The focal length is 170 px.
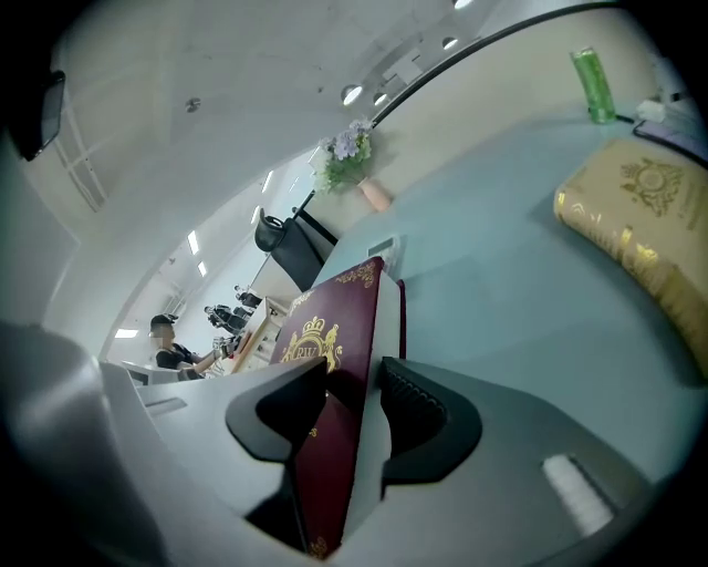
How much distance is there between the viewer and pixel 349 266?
496 millimetres

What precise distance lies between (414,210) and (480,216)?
0.203 m

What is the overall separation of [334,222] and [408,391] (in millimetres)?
804

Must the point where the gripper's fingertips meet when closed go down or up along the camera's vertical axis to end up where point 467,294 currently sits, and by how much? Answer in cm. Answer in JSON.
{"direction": "up", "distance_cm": 3.1}

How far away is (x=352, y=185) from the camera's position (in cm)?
62.2

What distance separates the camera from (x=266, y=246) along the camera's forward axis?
93.0 centimetres

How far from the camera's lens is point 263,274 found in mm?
1530

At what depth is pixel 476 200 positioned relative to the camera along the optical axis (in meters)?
0.249

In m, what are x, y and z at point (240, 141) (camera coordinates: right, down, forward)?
(-1.896, -2.215, 1.978)

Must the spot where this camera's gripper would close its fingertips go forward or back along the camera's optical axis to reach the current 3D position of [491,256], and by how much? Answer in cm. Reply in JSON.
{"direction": "forward", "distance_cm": 6.7}

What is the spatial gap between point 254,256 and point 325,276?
207.04 inches

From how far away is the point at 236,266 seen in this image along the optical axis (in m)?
4.601

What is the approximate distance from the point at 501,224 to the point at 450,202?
149 millimetres

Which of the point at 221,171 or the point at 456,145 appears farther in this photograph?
the point at 221,171

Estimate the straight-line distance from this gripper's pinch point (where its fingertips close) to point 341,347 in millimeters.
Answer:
5

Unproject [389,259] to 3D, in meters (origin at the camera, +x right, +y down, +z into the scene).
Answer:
(0.064, -0.029, 0.304)

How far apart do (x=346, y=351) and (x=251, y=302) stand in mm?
4749

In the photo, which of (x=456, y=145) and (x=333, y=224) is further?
(x=333, y=224)

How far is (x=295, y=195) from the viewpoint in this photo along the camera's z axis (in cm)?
495.7

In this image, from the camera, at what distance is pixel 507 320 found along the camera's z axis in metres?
0.123

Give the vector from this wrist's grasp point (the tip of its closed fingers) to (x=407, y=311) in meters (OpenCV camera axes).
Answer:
(0.081, -0.001, 0.121)

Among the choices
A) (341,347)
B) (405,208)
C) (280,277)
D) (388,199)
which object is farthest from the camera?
(280,277)

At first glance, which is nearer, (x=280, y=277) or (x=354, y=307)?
(x=354, y=307)

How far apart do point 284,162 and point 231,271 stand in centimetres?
368.5

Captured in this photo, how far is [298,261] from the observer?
34.73 inches

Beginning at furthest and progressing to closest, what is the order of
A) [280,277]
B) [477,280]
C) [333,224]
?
[280,277]
[333,224]
[477,280]

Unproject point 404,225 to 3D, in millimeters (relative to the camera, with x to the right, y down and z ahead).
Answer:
(122, -124, 396)
